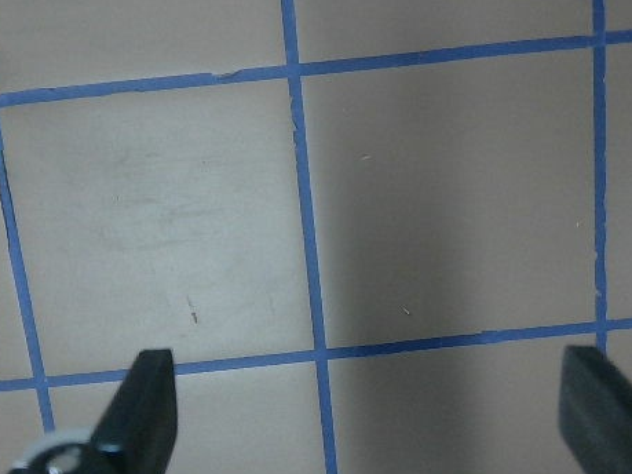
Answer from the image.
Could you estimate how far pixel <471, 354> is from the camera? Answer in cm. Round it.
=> The camera is 56 cm from pixel <471, 354>.
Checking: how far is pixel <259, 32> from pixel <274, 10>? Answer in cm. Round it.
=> Approximately 2 cm.
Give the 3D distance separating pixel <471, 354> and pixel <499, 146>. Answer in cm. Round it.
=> I get 18 cm.
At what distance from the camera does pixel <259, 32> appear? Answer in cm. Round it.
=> 49 cm.
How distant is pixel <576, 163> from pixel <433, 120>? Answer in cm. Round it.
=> Straight line: 12 cm.
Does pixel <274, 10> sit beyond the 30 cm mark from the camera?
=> Yes
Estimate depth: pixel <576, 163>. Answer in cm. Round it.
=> Roughly 52 cm.
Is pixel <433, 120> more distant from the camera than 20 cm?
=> Yes
